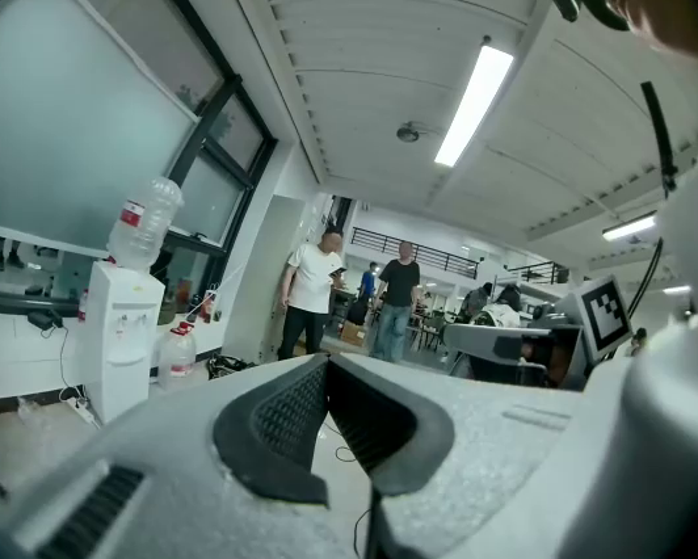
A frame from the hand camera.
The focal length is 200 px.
- Which is further into the scene, point (219, 316) or point (488, 226)?
= point (488, 226)
- Which is further into the scene, point (368, 179) or point (197, 243)?
= point (368, 179)
- Which is further into the scene, point (352, 186) or point (273, 121)?
= point (352, 186)
- Estimate depth: point (247, 158). In m, please. Roughly is fine.
= 1.8
- Point (219, 316) from point (197, 243), distance, in m? Roughly is fine.
= 0.8
- Please give distance of point (488, 226) from point (273, 121). In m, please. Roughly is fine.
= 3.6
- What's the straight distance from point (368, 179) over to point (352, 186), in m? Roughly is fine.
= 0.3
